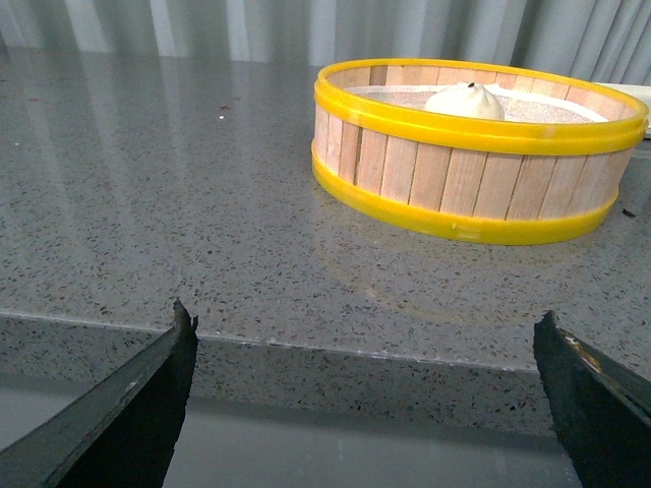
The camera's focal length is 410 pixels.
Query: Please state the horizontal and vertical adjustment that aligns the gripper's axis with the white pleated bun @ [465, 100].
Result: Right 8.6 centimeters; up 2.1 centimeters.
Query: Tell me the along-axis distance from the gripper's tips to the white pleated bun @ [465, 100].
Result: 20.7 centimeters.
